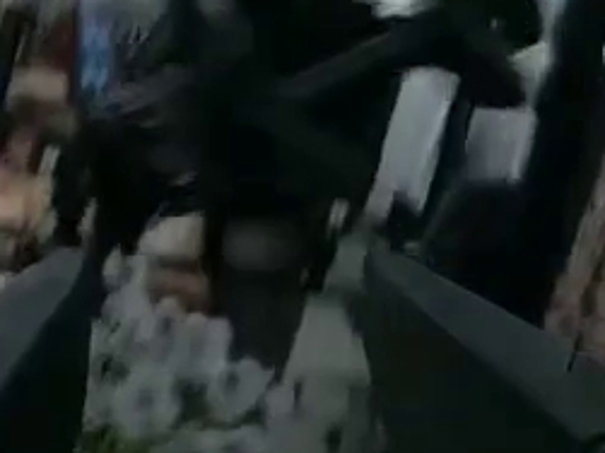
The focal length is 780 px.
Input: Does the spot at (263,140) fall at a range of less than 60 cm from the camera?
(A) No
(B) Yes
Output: B
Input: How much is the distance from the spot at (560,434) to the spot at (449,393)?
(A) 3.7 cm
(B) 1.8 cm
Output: B
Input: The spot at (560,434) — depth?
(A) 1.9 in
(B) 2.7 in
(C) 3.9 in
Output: B
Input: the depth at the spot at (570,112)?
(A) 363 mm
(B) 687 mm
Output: B
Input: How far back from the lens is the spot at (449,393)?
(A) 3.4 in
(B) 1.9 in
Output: A
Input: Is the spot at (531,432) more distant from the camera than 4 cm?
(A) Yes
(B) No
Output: A
